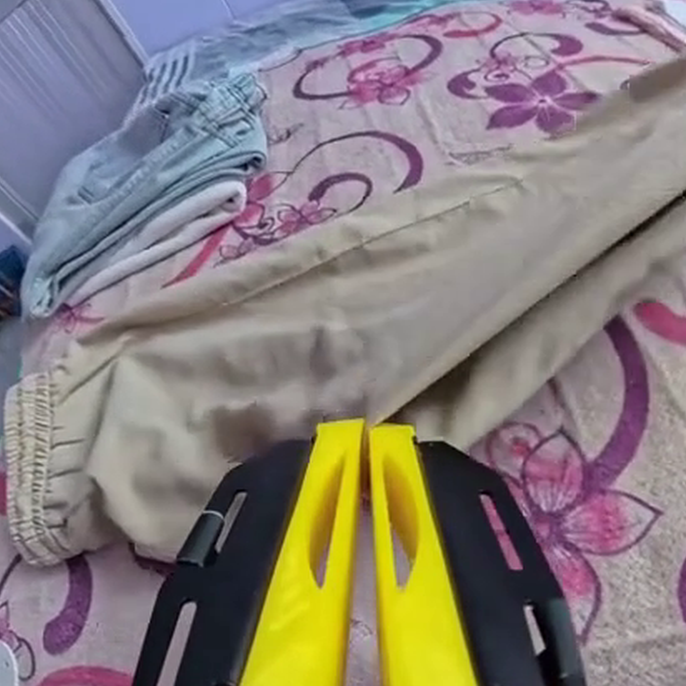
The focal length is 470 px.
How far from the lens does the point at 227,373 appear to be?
1.372ft

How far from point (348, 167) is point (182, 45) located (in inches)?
47.72

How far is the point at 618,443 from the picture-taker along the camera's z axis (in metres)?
0.308

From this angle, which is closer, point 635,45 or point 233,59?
point 635,45

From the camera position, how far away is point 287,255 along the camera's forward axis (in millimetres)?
457

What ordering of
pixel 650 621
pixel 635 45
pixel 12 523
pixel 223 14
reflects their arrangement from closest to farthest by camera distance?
pixel 650 621 < pixel 12 523 < pixel 635 45 < pixel 223 14

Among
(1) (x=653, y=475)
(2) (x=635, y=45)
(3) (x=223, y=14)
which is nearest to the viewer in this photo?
(1) (x=653, y=475)

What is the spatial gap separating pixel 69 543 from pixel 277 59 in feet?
3.465

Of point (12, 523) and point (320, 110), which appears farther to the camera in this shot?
point (320, 110)

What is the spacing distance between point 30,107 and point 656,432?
214.1 cm

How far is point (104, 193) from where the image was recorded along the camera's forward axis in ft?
2.052

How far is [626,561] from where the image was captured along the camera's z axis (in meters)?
0.261

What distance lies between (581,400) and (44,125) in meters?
2.076

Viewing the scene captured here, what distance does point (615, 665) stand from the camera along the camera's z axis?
0.757 ft

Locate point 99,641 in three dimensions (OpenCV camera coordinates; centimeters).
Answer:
(-23.2, 26.3, 33.9)

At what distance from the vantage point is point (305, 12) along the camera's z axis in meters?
1.197

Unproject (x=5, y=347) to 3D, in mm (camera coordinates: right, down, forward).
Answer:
(-1676, -43, 2003)

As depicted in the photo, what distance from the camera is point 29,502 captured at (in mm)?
378

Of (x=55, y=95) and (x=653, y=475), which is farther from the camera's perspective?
(x=55, y=95)

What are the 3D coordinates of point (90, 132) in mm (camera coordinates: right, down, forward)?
(-997, -868, 1649)

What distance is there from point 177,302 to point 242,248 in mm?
153

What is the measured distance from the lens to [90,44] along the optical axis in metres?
1.379

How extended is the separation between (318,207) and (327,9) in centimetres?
94.5
